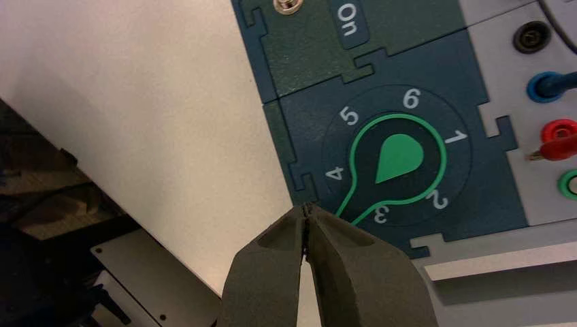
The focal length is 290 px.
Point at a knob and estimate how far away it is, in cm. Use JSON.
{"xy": [401, 159], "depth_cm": 13.2}
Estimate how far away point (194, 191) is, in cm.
28.6
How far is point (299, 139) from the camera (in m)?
0.16
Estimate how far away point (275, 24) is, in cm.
16.5
